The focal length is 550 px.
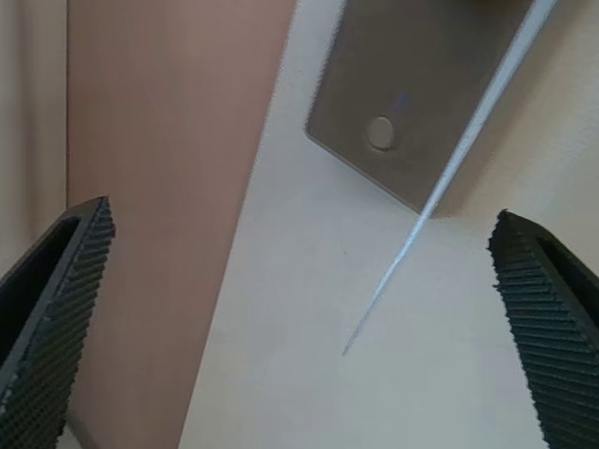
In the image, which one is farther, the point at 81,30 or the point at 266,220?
the point at 81,30

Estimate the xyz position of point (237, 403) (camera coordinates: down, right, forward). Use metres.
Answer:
(0.132, -0.046, 0.401)

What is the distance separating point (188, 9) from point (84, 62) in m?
0.179

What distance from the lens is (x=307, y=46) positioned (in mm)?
249

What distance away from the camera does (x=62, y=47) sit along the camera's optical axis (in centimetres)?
53.2

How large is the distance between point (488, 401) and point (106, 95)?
16.57 inches

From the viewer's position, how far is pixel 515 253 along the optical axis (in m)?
0.119

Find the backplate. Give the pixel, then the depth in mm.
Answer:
(386, 68), 205 mm

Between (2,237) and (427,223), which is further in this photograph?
(2,237)

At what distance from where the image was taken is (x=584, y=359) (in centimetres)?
9.0

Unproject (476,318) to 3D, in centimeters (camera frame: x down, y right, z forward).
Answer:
(4.0, 7.4, 24.0)

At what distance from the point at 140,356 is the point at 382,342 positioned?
448 mm

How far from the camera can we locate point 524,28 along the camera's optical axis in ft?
0.560

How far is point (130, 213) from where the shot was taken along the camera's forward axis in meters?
0.557

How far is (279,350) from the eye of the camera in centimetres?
34.2

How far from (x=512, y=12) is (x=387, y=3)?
1.71 inches

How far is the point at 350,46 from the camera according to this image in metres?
0.212

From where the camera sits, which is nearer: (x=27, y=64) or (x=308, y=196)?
(x=308, y=196)
